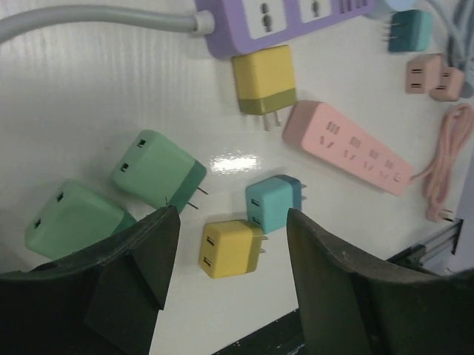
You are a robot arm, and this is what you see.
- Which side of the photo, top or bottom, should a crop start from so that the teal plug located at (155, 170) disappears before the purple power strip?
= bottom
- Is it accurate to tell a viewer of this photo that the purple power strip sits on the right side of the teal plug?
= yes
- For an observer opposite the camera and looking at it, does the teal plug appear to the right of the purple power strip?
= yes
